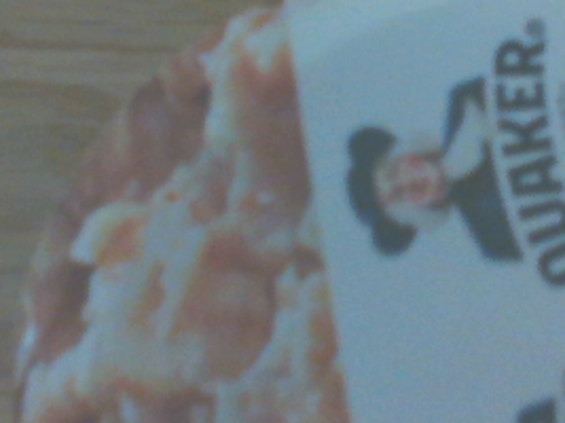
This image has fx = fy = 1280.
At what distance from the camera does point (216, 17) appear? No need to be exact.
Roughly 199 mm
How far is point (47, 26) from me, looking through this camera? No need to be exact.
Roughly 202 mm
Depth reading at point (7, 250)? No need to be exact.
Roughly 190 mm
how about point (1, 392), is it farther than 440 mm from the camera
No
Point (1, 320) and point (7, 250): distance? No need to be exact.
Roughly 10 mm
